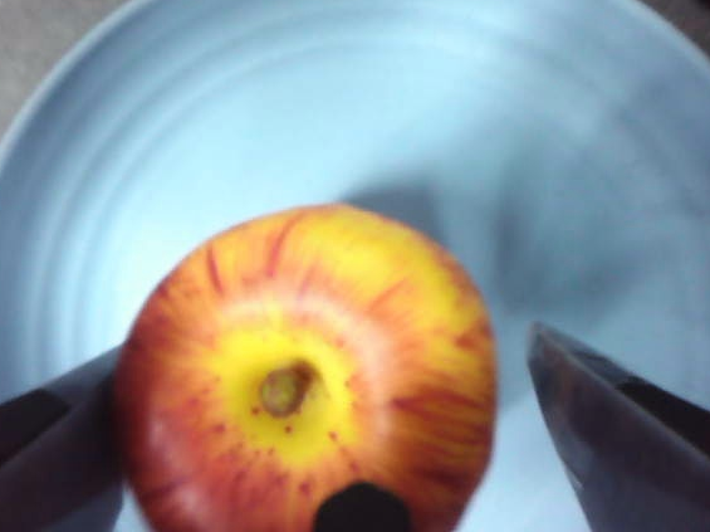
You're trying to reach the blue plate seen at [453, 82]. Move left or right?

right

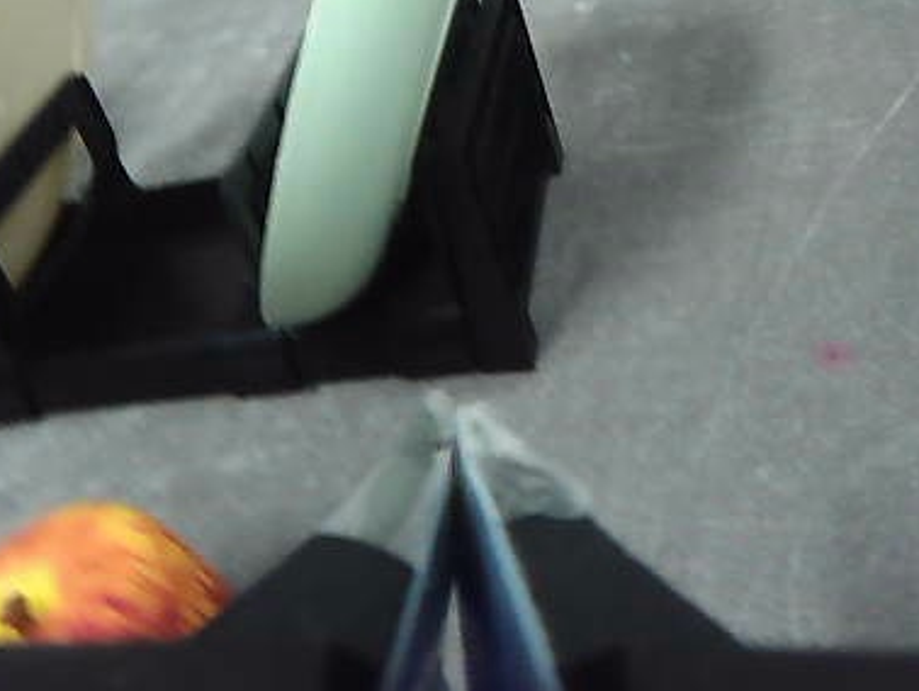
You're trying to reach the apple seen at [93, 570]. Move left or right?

left

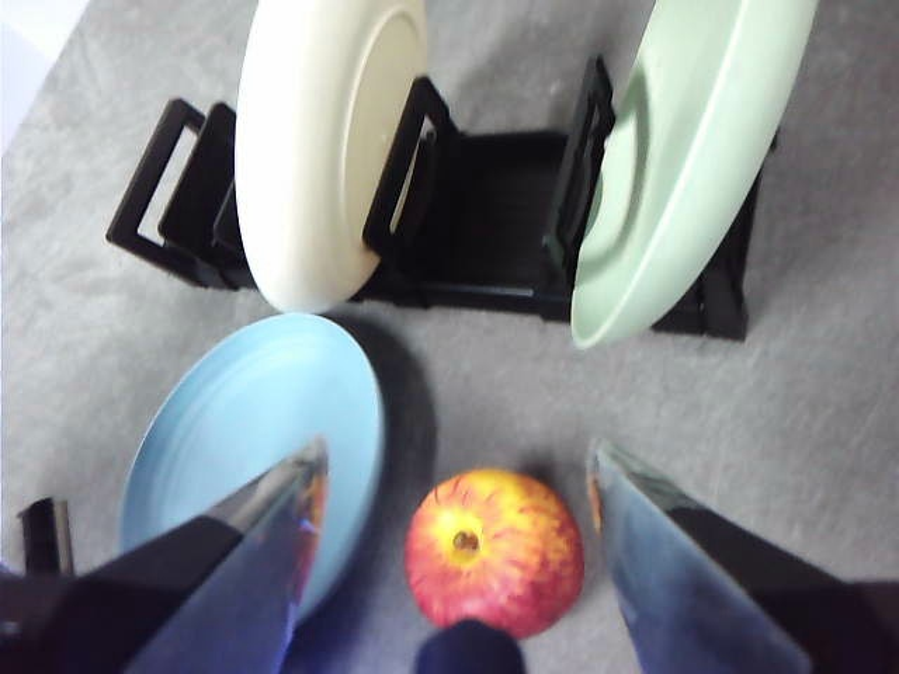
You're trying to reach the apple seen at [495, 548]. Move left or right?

right

